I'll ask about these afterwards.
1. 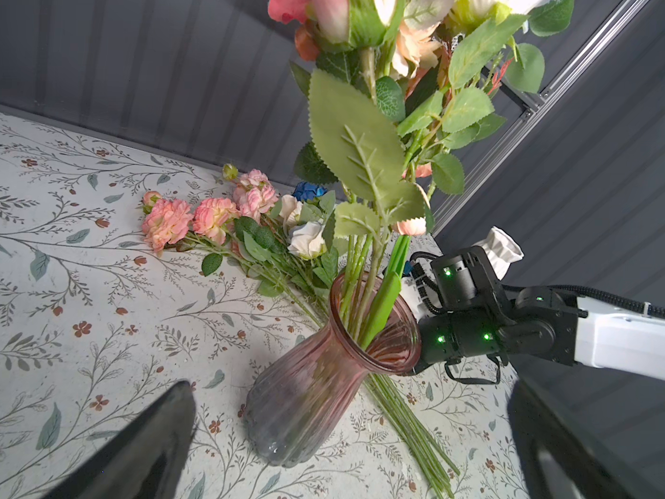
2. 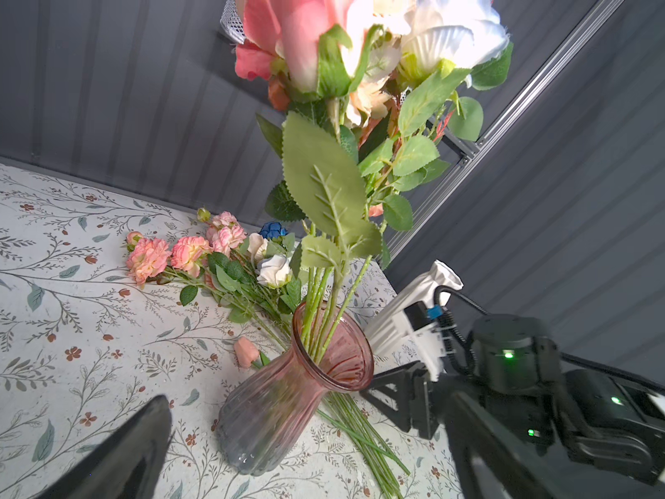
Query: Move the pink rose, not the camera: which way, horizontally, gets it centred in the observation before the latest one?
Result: Right.
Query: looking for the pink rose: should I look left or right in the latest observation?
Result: Left.
